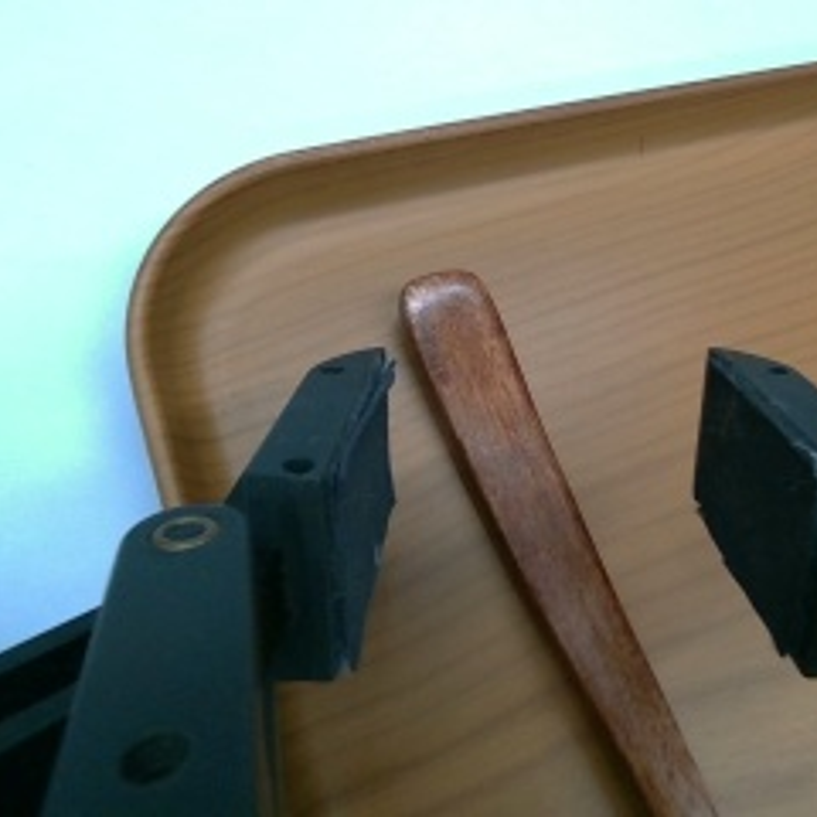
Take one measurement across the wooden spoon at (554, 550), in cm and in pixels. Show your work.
Real size ≈ 1.2 cm
Opposite edges: (518, 566), (586, 536)
Size in the image = √((586 - 518)² + (566 - 536)²) = 74 px
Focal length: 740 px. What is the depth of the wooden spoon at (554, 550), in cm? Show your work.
Distance from the camera = focal length × real size / size in the image = 740 × 1.2 / 74 = 12.0 cm
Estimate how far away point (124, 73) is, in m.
0.14
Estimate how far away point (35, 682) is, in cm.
6.8
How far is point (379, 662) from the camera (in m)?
0.11
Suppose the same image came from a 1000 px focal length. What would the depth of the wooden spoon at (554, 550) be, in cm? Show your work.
Distance from the camera = focal length × real size / size in the image = 1000 × 1.2 / 74 = 16.2 cm
